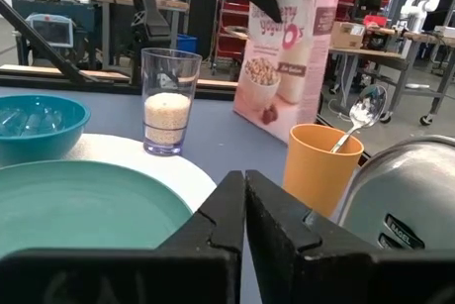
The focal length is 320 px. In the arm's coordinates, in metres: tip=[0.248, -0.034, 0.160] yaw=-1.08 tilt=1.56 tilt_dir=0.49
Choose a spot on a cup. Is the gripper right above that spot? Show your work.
Cup: pixel (171, 66)
Spot straight below the gripper: below the image
Gap right in the image ≈ -0.061 m
Gap up in the image ≈ 0.324 m
Image right, in the arm's axes = (cos(yaw), sin(yaw)) = (cos(-1.08), sin(-1.08)) = (0.471, -0.882)
Image up, in the arm's axes = (-sin(yaw), cos(yaw)) = (0.882, 0.471)
Move = gap right × image right + gap up × image up = -0.061 × (0.471, -0.882) + 0.324 × (0.882, 0.471) = (0.257, 0.206) m
Goal = tip + move = (0.248, -0.034) + (0.257, 0.206) = (0.505, 0.172) m
Distance to move = √(0.257² + 0.206²) = 0.329 m
Lined up (within 0.02 m)? 0.329 ≥ 0.02, so no
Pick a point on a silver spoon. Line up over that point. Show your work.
Silver spoon: pixel (366, 110)
Spot straight below the gripper: below the image
Gap right in the image ≈ 0.167 m
Gap up in the image ≈ 0.244 m
Image right, in the arm's axes = (cos(yaw), sin(yaw)) = (cos(-1.08), sin(-1.08)) = (0.471, -0.882)
Image up, in the arm's axes = (-sin(yaw), cos(yaw)) = (0.882, 0.471)
Move = gap right × image right + gap up × image up = 0.167 × (0.471, -0.882) + 0.244 × (0.882, 0.471) = (0.294, -0.032) m
Goal = tip + move = (0.248, -0.034) + (0.294, -0.032) = (0.542, -0.066) m
Distance to move = √(0.294² + (-0.032)²) = 0.296 m
Already lined up (within 0.02 m)? 0.296 ≥ 0.02, so no
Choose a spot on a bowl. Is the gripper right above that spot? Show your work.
Bowl: pixel (19, 129)
Spot straight below the gripper: below the image
Gap right in the image ≈ -0.261 m
Gap up in the image ≈ 0.309 m
Image right, in the arm's axes = (cos(yaw), sin(yaw)) = (cos(-1.08), sin(-1.08)) = (0.471, -0.882)
Image up, in the arm's axes = (-sin(yaw), cos(yaw)) = (0.882, 0.471)
Move = gap right × image right + gap up × image up = -0.261 × (0.471, -0.882) + 0.309 × (0.882, 0.471) = (0.150, 0.376) m
Goal = tip + move = (0.248, -0.034) + (0.150, 0.376) = (0.398, 0.342) m
Distance to move = √(0.150² + 0.376²) = 0.405 m
Lined up (within 0.02 m)? 0.405 ≥ 0.02, so no
